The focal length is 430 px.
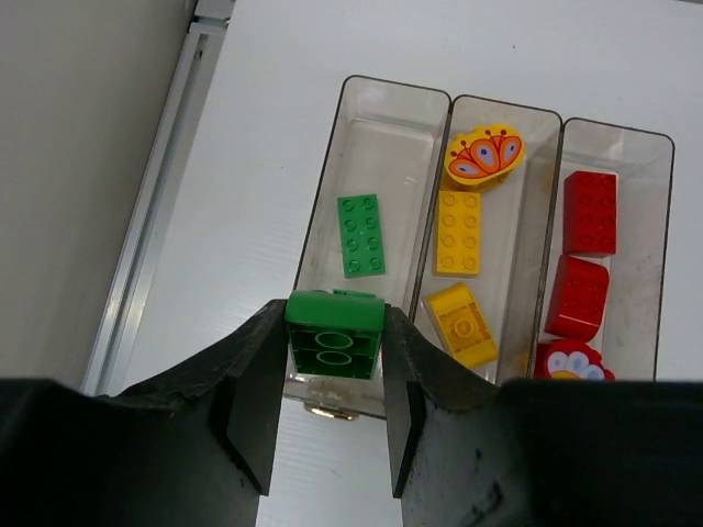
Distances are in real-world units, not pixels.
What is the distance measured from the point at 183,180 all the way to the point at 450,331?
0.246 m

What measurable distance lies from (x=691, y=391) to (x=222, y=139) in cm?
37.4

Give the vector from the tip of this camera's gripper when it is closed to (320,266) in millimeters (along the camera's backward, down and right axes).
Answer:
(-192, -18, -19)

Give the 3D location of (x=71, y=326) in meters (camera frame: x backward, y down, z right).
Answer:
(-0.336, 0.047, -0.220)

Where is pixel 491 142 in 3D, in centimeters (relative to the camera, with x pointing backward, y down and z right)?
(-31.9, -9.3, 10.4)

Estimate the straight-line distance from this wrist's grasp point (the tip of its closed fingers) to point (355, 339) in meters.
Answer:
0.012

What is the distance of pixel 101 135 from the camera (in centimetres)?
33.2

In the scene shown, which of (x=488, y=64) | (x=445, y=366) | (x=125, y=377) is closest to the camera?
(x=445, y=366)

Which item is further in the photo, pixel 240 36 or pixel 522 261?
pixel 240 36

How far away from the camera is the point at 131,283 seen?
0.357m

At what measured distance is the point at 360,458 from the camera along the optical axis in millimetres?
315

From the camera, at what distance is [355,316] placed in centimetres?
13.7

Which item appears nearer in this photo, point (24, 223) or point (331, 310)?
point (331, 310)

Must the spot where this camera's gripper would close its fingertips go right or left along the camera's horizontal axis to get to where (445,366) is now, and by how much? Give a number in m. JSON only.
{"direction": "right", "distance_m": 0.026}

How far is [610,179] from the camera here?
328mm

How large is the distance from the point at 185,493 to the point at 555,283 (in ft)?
1.052

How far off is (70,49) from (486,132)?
0.297m

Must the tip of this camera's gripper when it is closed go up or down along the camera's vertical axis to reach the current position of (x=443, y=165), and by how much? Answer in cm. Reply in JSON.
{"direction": "up", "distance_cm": 8.6}

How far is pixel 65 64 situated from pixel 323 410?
29.0 centimetres

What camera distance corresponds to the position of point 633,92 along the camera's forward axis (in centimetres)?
36.4

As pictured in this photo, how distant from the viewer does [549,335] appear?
323mm

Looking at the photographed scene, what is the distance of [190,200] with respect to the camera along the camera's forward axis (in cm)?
35.3

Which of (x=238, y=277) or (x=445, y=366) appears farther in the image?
(x=238, y=277)

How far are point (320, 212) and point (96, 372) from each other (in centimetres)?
22.0

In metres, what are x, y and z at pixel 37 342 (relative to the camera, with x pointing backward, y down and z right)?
(-0.305, 0.053, -0.224)

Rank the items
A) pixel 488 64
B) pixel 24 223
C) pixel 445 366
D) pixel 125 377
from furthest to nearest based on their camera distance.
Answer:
pixel 488 64, pixel 125 377, pixel 24 223, pixel 445 366

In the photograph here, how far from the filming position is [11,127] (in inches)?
10.16
